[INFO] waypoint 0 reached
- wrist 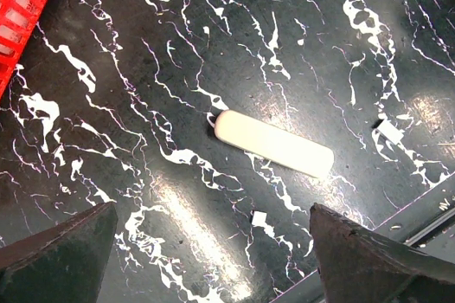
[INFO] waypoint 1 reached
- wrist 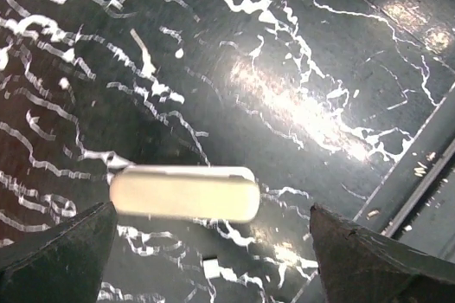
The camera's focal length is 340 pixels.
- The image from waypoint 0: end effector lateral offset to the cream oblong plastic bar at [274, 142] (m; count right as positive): 0.051
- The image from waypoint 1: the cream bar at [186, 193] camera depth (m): 0.226
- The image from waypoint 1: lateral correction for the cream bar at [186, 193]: left
